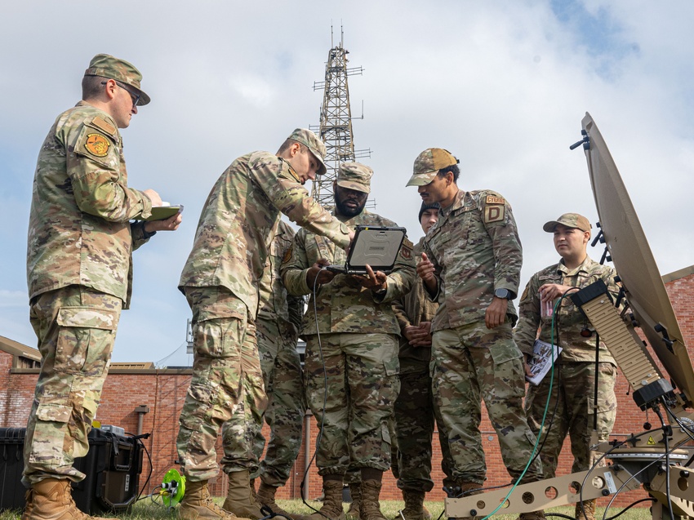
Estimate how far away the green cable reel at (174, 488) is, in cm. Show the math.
Edge pixels: (175, 468), (167, 508)
Actual size ≈ 24.4 cm
Size in pixels = √((175 - 167)² + (508 - 468)²) = 41 px
Focal length ≈ 670 px
Distance = focal length · actual size / size in pixels = 670 · 24.4 / 41 = 398.7 cm
